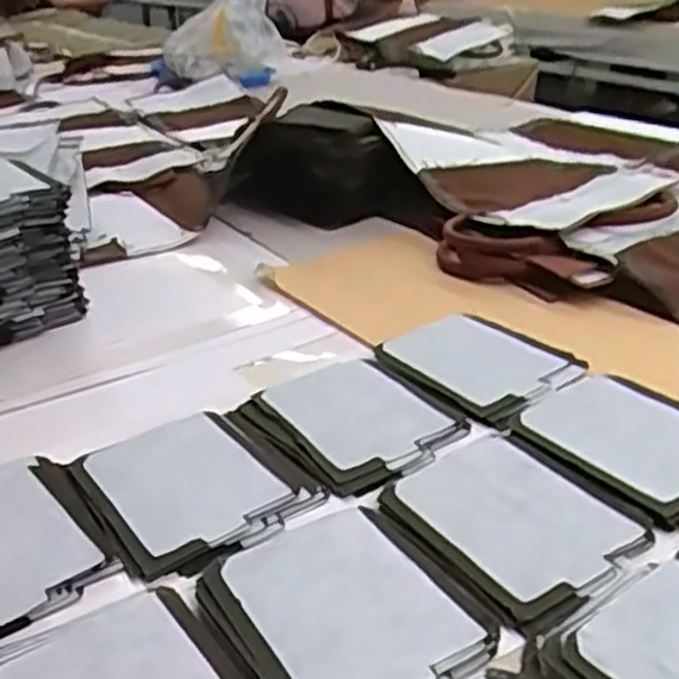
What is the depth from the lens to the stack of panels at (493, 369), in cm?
71.8
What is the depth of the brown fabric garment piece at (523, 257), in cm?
87.4
